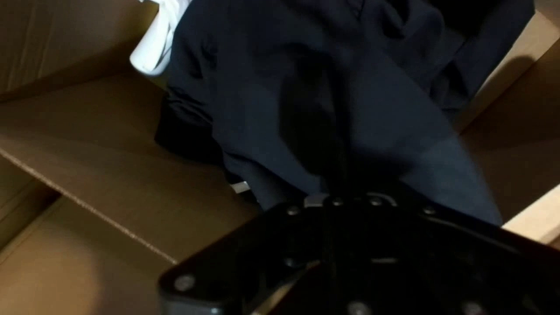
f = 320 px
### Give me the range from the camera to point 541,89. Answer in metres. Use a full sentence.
Point 541,89 has a depth from the camera of 0.297 m.

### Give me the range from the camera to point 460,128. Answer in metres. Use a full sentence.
Point 460,128 has a depth from the camera of 0.365 m.

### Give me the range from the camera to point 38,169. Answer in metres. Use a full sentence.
Point 38,169 has a depth from the camera of 0.210 m.

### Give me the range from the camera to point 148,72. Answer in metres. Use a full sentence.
Point 148,72 has a depth from the camera of 0.326 m.

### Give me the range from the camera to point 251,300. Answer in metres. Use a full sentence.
Point 251,300 has a depth from the camera of 0.100 m.

